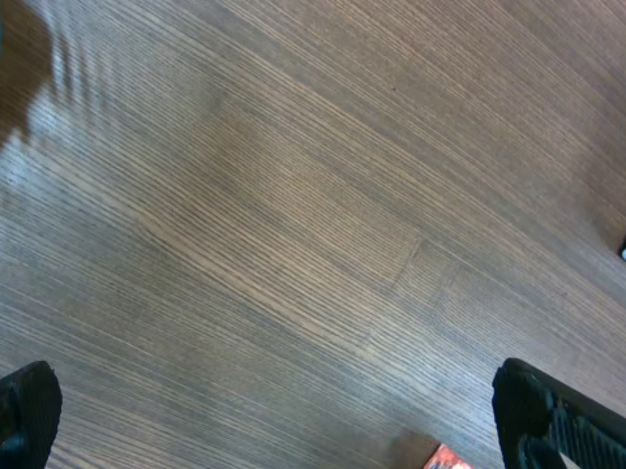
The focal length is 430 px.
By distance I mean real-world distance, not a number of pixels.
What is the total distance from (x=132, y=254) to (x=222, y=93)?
112 mm

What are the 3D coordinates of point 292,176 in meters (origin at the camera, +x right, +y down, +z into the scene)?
(-0.013, -0.037, 0.271)

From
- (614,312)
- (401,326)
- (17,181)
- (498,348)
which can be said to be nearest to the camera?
(17,181)

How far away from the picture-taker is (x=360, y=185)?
0.287 m

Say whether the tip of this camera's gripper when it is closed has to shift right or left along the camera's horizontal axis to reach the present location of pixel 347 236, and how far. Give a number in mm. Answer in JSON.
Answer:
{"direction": "right", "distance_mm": 31}

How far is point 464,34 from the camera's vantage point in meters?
0.318

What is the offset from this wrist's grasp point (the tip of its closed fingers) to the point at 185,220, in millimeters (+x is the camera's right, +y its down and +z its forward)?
(-68, -42, 153)

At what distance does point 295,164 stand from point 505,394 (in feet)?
0.667

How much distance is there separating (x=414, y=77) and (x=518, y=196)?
0.120 meters

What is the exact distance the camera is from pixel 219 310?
0.832ft

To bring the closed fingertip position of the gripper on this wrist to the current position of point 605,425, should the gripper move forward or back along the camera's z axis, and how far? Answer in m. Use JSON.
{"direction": "back", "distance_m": 0.024}

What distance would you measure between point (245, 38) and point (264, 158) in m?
0.076

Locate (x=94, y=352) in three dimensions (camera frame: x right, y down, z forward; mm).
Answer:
(-124, 67, 229)

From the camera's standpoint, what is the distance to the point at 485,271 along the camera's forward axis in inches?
12.55

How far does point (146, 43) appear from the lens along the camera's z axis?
24.2 cm

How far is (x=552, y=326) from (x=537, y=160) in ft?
0.419

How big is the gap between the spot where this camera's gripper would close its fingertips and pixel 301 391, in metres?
0.188

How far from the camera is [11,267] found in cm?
21.6

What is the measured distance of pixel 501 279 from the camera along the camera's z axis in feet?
1.061

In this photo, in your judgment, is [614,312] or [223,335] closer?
[223,335]

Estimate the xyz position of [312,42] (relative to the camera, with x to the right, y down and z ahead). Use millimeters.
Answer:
(-1, -126, 278)

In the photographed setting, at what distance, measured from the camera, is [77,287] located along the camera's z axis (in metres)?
0.227

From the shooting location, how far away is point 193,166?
0.250 meters

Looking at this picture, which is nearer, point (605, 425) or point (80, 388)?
point (605, 425)

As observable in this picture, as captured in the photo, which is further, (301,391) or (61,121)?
(301,391)

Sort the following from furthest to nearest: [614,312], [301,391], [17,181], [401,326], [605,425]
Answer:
[614,312], [401,326], [301,391], [17,181], [605,425]

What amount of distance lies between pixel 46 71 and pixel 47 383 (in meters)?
0.208
